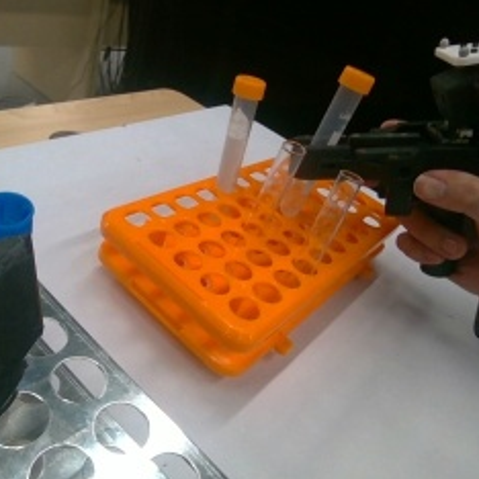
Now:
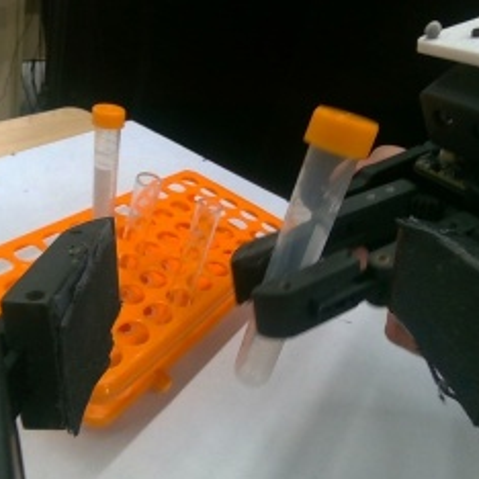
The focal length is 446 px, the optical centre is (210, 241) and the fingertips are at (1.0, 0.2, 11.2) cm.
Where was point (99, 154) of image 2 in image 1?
[234, 123]
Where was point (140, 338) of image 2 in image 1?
[274, 298]
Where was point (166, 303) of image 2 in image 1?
[294, 271]
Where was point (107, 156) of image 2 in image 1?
[241, 126]
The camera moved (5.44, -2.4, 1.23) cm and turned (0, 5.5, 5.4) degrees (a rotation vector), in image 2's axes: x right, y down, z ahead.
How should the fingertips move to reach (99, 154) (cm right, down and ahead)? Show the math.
In image 1: (234, 123)
Lens distortion: small
Corrected for the turn = (234, 123) rotated by (0, -5.5, -5.4) degrees = (180, 123)
Shift in x = 180 - 99 = 81 px
Pixels from centre = 180 - 210 = -30 px
Depth = (focal length × move right - pixels from centre × move ahead) / shift = (446 × 5.44 - (-30) × 1.23) / 81 = (2426.24 - (-36.9)) / 81 = 2463.14 / 81 = 30.4 cm
Right of the camera = (x - centre x) × depth / focal length = (99 - 210) × 30.4 / 446 = -7.6 cm
Down from the camera = (y - centre y) × depth / focal length = (154 - 241) × 30.4 / 446 = -5.9 cm
Offset = (right, down, depth) - fingertips = (-7.6, -5.9, 30.4) - (1.0, 0.2, 11.2) = (-8.6, -6.1, 19.2) cm
Would closing now pinch that exact spot? no
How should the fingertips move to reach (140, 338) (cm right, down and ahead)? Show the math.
In image 1: (274, 298)
Lens distortion: small
Corrected for the turn = (274, 298) rotated by (0, -5.5, -5.4) degrees = (236, 293)
Shift in x = 236 - 140 = 96 px
Pixels from centre = 236 - 210 = 26 px
Depth = (focal length × move right - pixels from centre × move ahead) / shift = (446 × 5.44 - 26 × 1.23) / 96 = (2426.24 - 31.98) / 96 = 2394.26 / 96 = 24.9 cm
Right of the camera = (x - centre x) × depth / focal length = (140 - 210) × 24.9 / 446 = -3.9 cm
Down from the camera = (y - centre y) × depth / focal length = (338 - 241) × 24.9 / 446 = 5.4 cm
Offset = (right, down, depth) - fingertips = (-3.9, 5.4, 24.9) - (1.0, 0.2, 11.2) = (-4.9, 5.2, 13.7) cm
Would closing now pinch that exact spot? no
